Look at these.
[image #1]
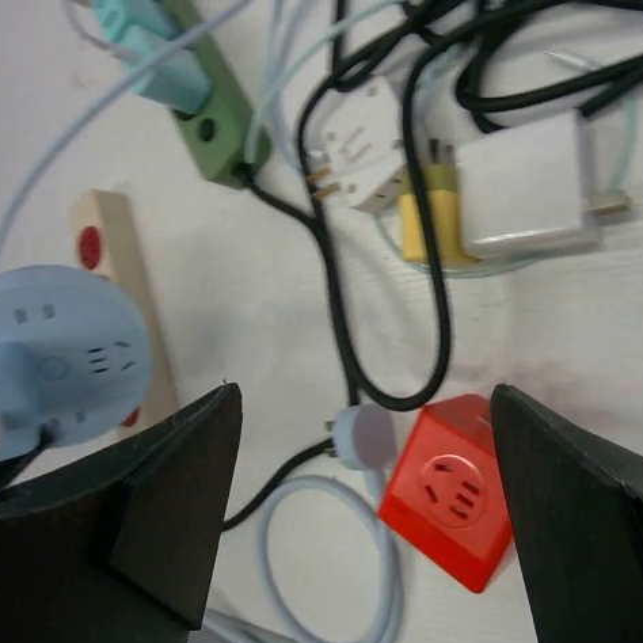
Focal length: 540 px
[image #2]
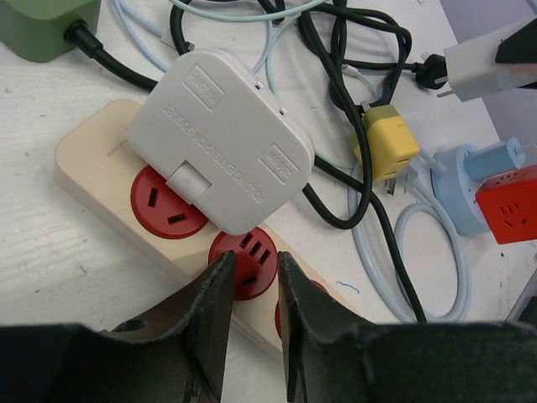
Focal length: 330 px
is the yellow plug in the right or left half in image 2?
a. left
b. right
b.
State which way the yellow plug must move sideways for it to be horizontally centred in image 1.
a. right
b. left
b.
